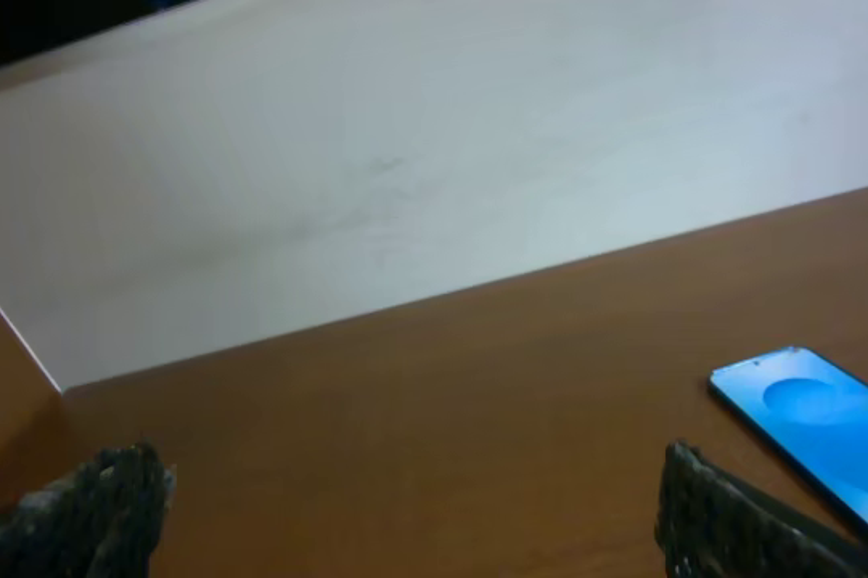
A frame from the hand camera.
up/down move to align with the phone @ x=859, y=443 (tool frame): 0.13 metres down.
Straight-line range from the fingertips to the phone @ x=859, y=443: 0.32 metres.
